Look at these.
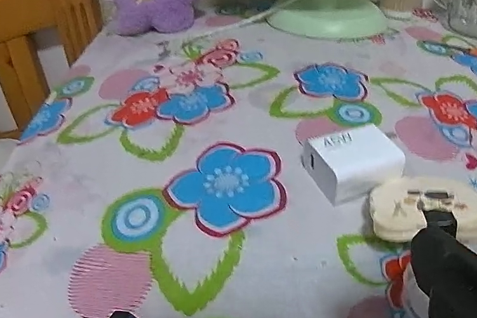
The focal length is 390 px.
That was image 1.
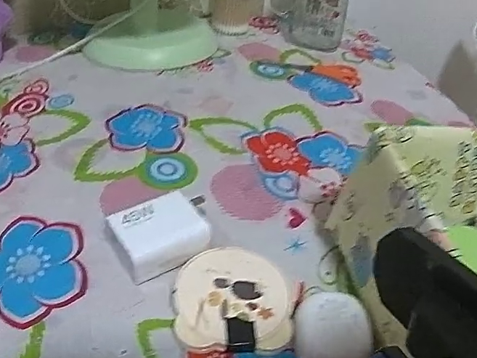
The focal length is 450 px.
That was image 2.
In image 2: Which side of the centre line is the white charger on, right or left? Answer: left
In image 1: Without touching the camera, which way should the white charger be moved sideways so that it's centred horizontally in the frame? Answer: left
